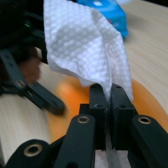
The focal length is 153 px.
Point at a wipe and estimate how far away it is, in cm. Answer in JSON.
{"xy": [84, 42], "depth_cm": 10.0}
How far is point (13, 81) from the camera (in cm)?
14.0
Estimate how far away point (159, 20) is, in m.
0.461
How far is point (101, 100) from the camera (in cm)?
8.0
